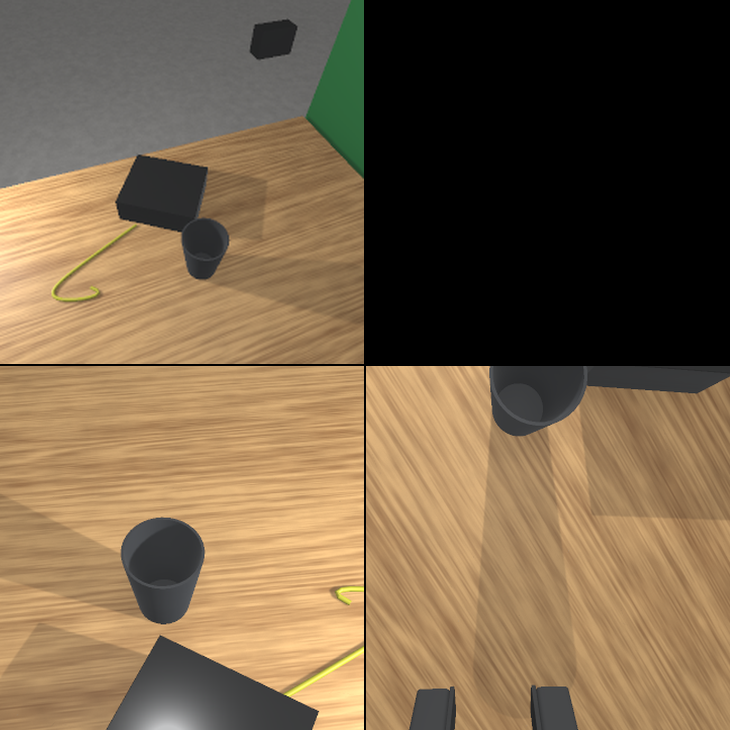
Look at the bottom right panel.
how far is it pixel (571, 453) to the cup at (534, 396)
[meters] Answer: Approx. 0.078 meters
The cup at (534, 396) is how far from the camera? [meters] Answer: Approx. 0.476 meters
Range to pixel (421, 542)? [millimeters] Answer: Approx. 461 millimeters
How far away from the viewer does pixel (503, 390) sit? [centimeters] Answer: Approx. 46.8 centimeters
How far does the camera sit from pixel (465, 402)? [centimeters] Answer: Approx. 46.3 centimeters
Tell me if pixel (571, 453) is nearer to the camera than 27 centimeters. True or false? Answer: False
